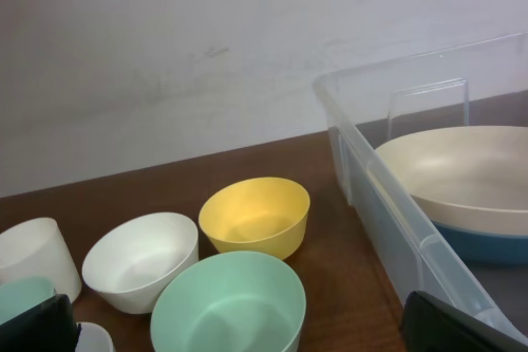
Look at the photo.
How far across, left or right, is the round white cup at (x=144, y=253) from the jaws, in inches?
left by 4.5 inches
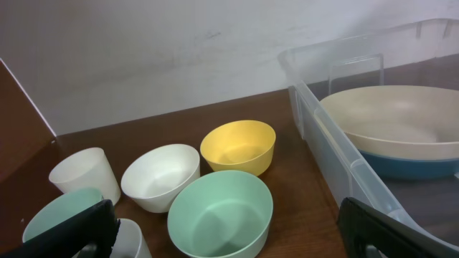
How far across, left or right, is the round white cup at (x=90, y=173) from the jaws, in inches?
left by 7.6 inches
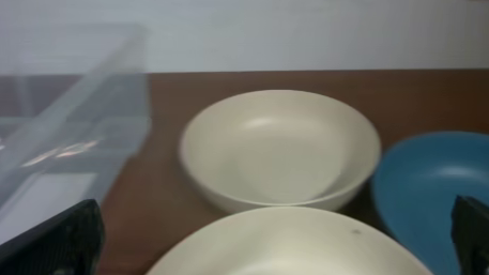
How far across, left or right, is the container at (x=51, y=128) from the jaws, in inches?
left by 6.2 inches
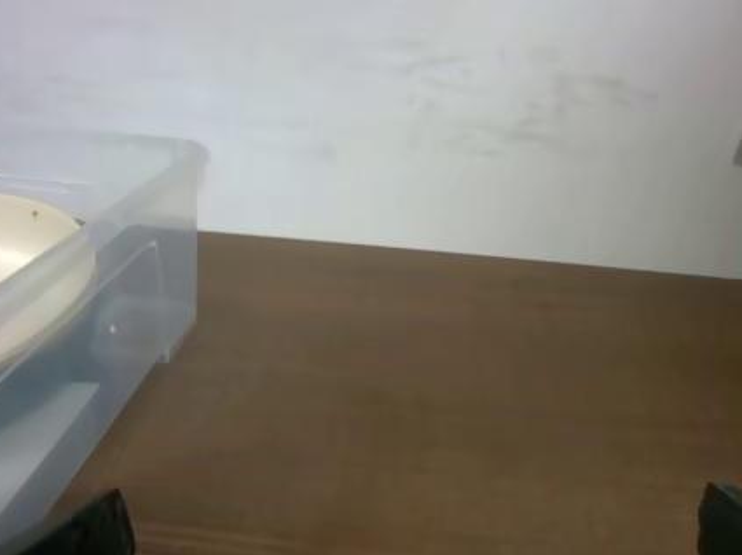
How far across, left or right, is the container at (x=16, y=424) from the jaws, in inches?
left by 6.6 inches
